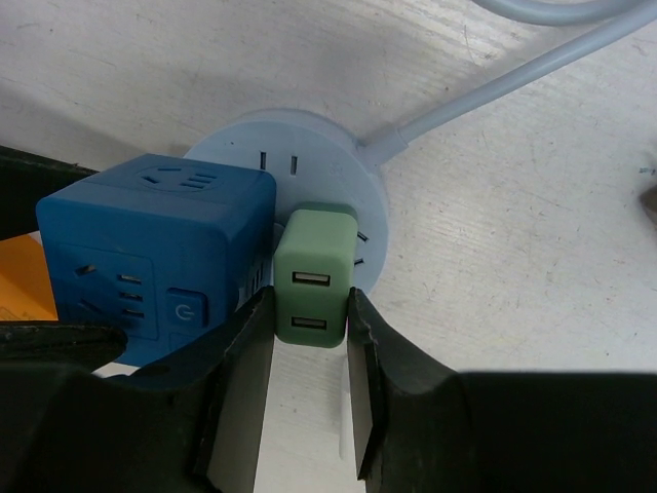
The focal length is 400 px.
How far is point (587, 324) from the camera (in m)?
0.212
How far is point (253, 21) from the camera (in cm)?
16.5
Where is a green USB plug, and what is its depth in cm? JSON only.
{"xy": [313, 257], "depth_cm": 13.0}
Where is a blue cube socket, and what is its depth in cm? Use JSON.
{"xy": [158, 241], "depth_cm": 11.6}
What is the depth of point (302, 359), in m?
0.243
